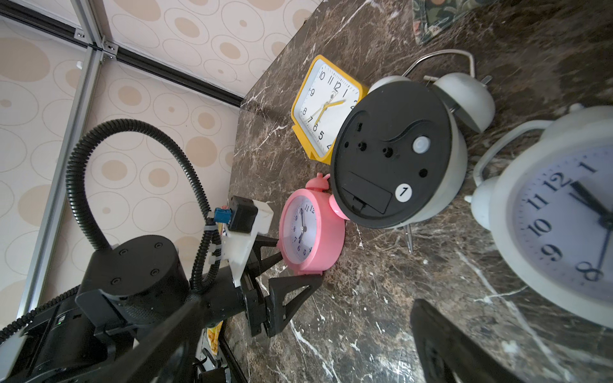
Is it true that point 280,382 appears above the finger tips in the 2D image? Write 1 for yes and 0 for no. 0.
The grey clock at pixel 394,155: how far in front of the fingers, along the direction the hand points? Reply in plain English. Depth-wise, along the approach, the grey clock at pixel 394,155 lies in front of the fingers by 4.1 in.
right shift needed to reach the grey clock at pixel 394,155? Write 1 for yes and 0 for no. 1
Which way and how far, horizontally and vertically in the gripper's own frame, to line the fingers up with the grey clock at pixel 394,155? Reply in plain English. In the gripper frame, pointing the fingers straight at the grey clock at pixel 394,155 calls for a shift of 2.8 in right and 1.3 in up.
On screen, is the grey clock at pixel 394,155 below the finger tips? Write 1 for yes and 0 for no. 0.
